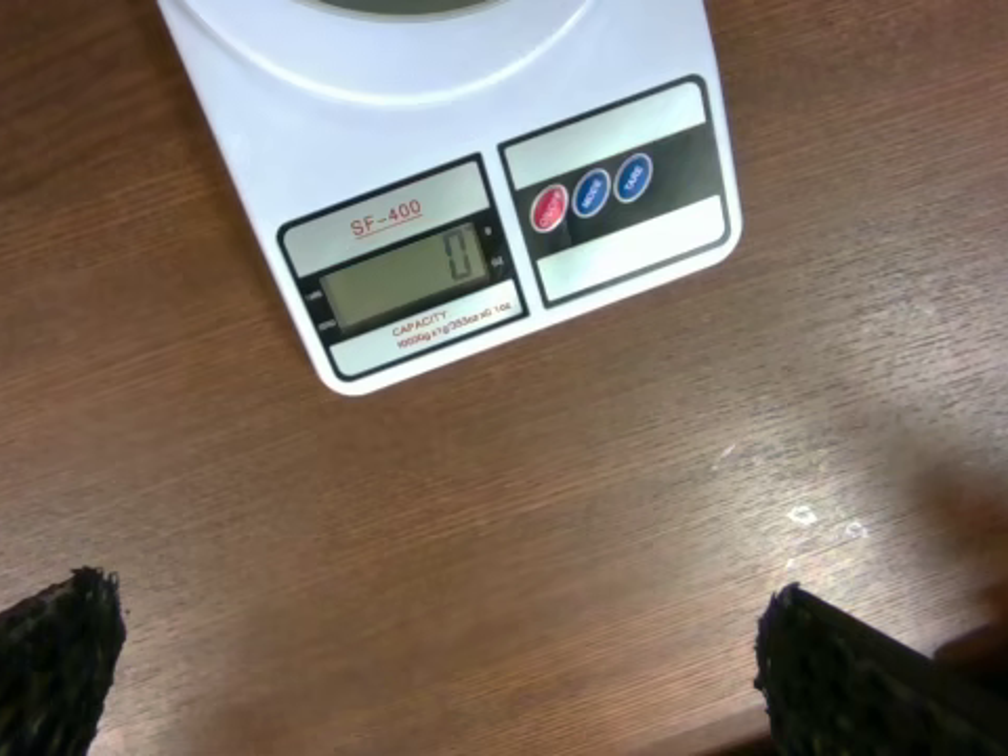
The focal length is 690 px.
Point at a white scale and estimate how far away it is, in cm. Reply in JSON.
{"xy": [477, 145], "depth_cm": 21.0}
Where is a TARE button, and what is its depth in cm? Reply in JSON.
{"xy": [551, 200], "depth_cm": 21.9}
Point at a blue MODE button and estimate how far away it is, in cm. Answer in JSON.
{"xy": [635, 171], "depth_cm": 22.0}
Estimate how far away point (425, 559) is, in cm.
26.7
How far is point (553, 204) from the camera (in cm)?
22.0
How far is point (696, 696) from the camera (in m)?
0.29
